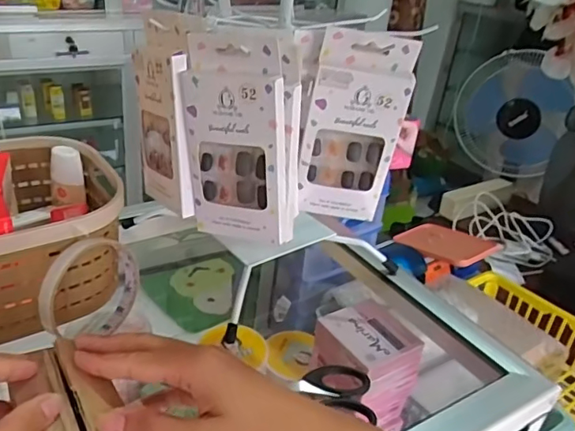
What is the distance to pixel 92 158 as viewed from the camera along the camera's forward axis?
474 mm

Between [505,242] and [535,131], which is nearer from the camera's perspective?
[505,242]

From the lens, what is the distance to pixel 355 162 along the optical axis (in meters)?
0.421

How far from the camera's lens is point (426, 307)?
1.632 feet

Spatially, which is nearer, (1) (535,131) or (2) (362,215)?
(2) (362,215)

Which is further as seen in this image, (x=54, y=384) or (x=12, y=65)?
(x=12, y=65)

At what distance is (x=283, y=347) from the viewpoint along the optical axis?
2.174ft

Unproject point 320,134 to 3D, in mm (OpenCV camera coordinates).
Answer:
(24, -61, 408)

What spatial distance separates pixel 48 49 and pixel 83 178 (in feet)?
4.165

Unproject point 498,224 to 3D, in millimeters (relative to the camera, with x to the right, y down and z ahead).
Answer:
(409, 18, 1084)

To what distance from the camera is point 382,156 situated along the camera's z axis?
414 mm

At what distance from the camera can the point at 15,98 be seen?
246.4 cm

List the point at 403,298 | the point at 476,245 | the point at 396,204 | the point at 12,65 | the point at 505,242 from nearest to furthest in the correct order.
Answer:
the point at 403,298 < the point at 476,245 < the point at 505,242 < the point at 12,65 < the point at 396,204

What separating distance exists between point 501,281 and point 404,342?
1.332 ft

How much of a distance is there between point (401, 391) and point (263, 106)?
0.334 metres

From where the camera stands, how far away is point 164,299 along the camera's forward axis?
1971 mm

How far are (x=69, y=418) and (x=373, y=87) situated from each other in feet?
0.934

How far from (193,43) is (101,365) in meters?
0.214

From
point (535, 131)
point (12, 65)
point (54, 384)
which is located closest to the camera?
point (54, 384)

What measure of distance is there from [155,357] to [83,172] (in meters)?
0.244

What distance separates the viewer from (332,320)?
0.542m

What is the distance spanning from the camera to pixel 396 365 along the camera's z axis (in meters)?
0.516

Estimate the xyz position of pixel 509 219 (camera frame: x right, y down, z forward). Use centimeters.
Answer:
(42.7, 0.7, 108.1)
